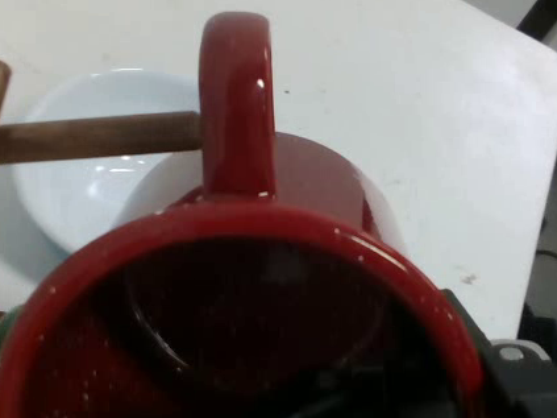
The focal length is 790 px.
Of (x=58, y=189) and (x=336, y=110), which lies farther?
(x=336, y=110)

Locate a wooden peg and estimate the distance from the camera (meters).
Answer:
(77, 137), 0.196 meters

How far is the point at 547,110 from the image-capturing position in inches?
28.75

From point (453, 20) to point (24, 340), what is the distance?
2.232 feet

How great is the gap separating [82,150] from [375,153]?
1.503 feet

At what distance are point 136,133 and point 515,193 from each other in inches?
20.50

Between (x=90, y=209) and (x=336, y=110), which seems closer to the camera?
(x=90, y=209)

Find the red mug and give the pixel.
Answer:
[248,322]

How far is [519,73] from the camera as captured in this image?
74.7cm

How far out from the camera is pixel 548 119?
723mm

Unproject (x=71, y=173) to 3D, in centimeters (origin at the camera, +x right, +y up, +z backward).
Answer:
(-13.0, 2.2, -51.0)

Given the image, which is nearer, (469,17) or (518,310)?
(518,310)

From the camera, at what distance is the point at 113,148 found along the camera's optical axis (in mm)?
196

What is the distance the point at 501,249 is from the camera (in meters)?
0.62

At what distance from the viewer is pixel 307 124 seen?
0.63 meters

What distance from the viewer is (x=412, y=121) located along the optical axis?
668mm

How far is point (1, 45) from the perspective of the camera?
1.887 feet

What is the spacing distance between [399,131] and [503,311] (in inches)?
6.74

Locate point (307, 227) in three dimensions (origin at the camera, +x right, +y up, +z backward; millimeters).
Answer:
(5, -3, -136)
